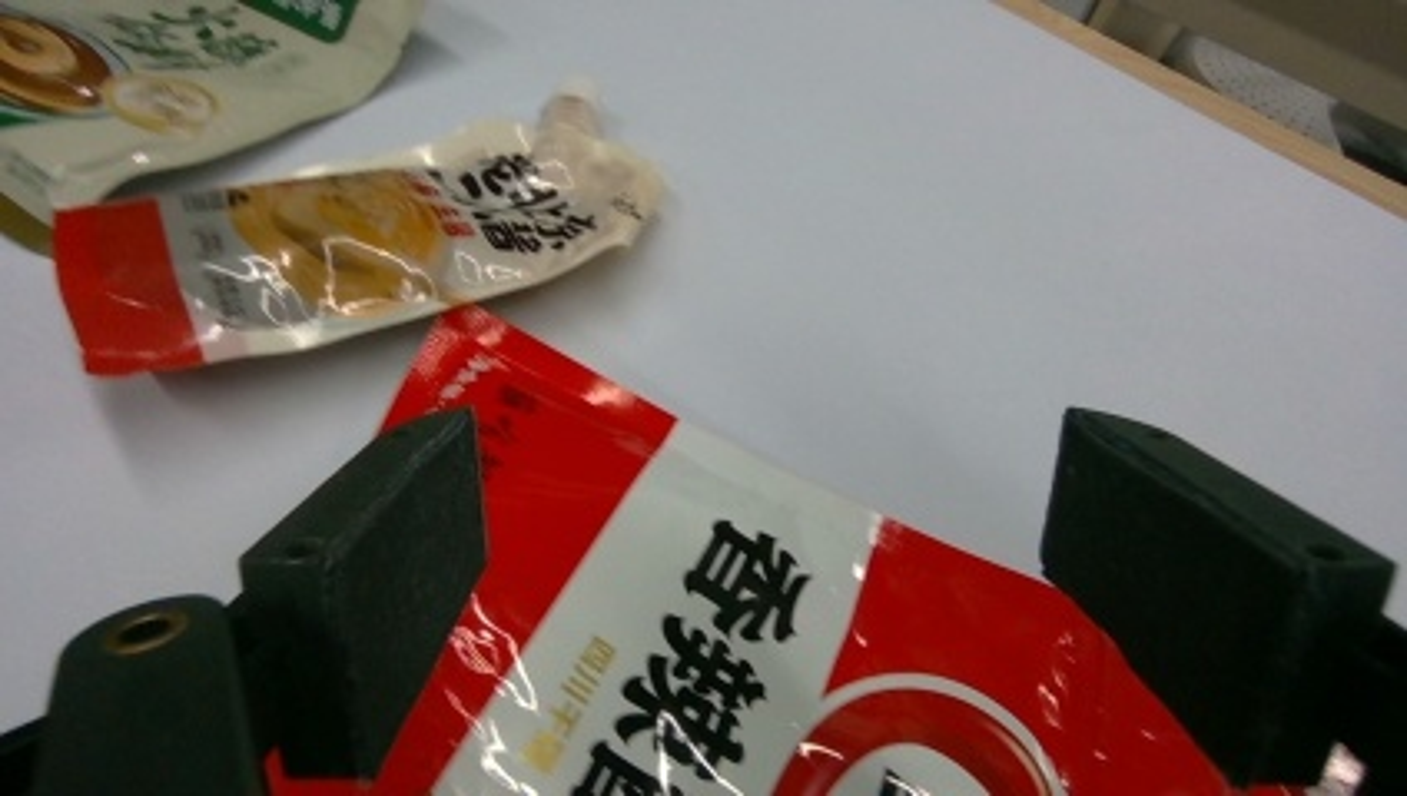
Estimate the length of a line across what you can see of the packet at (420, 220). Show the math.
Physical size ≈ 16.0 cm
Opposite edges: (69, 309), (648, 163)
Size in pixels = √((648 - 69)² + (309 - 163)²) = 597 px
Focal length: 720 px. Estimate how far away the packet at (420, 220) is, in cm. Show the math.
Depth = focal length · physical size / size in pixels = 720 · 16.0 / 597 = 19.3 cm
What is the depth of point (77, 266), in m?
0.17
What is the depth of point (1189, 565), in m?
0.07
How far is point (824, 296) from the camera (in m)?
0.23
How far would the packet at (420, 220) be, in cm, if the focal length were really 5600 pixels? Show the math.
Depth = focal length · physical size / size in pixels = 5600 · 16.0 / 597 = 150.1 cm
